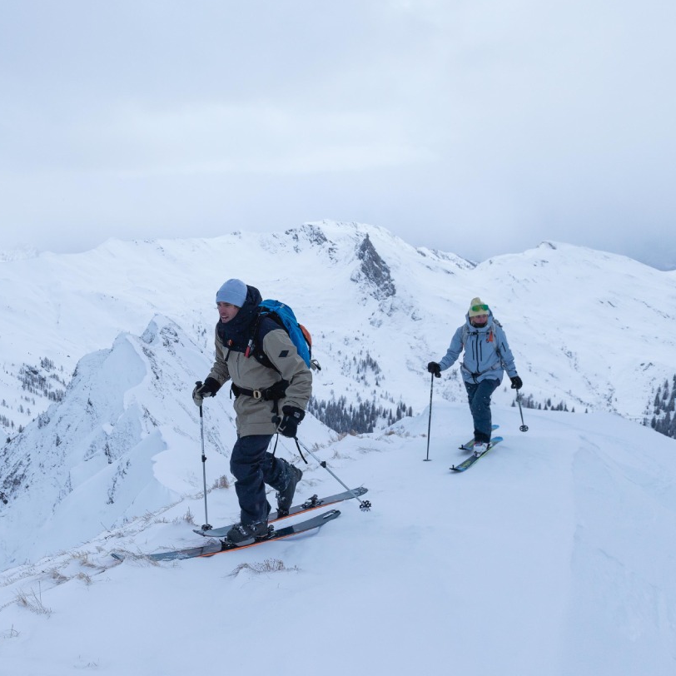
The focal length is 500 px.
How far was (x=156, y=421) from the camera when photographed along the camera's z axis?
27.3 meters

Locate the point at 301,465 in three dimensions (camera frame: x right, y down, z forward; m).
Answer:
(-1.04, 3.69, 14.22)

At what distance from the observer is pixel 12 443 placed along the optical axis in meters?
34.6

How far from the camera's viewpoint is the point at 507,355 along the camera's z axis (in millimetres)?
10760

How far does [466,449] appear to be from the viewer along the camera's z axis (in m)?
11.0

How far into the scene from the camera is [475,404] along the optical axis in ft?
36.2

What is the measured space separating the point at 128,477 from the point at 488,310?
15.8 meters

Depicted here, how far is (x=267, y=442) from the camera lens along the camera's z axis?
22.1 ft

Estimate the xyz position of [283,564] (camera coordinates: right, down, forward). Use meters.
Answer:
(-0.64, 2.66, 5.72)

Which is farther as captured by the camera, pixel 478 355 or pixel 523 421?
pixel 523 421

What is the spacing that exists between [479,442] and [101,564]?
306 inches

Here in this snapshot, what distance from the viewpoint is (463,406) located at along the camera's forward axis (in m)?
18.1

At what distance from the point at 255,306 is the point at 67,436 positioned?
29.7m

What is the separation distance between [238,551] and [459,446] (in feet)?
21.1

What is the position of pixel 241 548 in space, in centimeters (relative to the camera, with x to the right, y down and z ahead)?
(-130, 283, 657)

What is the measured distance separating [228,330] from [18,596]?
150 inches

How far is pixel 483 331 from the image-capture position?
10763 millimetres

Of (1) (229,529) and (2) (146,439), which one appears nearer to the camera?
(1) (229,529)

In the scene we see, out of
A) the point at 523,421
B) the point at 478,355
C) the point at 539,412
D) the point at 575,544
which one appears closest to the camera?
the point at 575,544

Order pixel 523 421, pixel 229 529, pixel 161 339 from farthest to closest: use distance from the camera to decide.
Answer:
1. pixel 161 339
2. pixel 523 421
3. pixel 229 529

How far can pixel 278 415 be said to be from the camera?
646 cm

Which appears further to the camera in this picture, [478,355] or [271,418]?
[478,355]

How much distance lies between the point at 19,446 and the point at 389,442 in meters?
30.3
